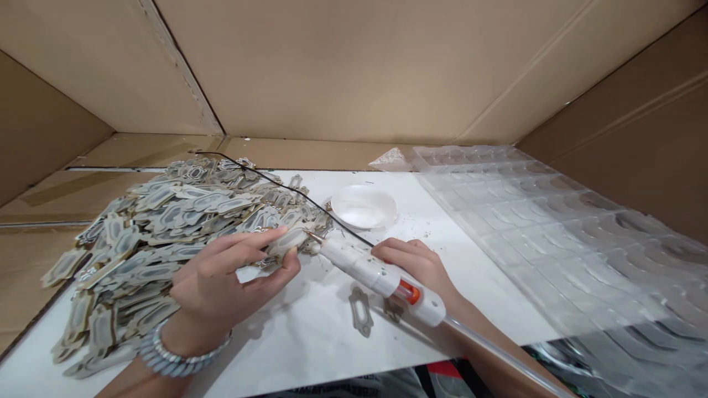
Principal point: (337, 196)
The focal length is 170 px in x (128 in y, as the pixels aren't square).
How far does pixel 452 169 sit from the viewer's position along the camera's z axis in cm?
43.4

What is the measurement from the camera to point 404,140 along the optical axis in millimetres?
552

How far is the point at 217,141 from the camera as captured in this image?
1.488 ft

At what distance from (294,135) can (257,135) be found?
4.05 inches

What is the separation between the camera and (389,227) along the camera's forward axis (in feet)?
1.052

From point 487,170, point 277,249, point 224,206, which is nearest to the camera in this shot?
point 277,249

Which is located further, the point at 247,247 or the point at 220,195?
the point at 220,195

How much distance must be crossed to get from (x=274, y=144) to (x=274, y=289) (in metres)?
0.459

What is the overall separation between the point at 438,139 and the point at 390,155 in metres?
0.236

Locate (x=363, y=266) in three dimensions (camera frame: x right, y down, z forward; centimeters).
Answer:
(2.1, 7.5, 14.1)

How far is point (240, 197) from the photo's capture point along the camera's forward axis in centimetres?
23.9

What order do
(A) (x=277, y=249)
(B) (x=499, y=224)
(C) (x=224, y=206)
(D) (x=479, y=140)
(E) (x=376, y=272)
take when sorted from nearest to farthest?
(E) (x=376, y=272)
(A) (x=277, y=249)
(C) (x=224, y=206)
(B) (x=499, y=224)
(D) (x=479, y=140)

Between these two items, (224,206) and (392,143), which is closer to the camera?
(224,206)

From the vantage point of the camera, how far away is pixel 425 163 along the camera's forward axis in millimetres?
425

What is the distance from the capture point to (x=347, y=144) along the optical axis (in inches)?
19.87

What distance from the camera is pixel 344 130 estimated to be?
50.1cm

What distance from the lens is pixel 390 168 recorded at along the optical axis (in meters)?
0.448

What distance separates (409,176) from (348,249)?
1.184 feet

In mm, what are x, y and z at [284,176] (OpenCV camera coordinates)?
(-118, -61, 386)

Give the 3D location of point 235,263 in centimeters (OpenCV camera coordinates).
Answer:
(-6.3, 5.5, 10.7)

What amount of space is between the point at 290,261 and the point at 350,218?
0.507ft

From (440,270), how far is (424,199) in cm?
25.0

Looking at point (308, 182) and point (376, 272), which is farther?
point (308, 182)
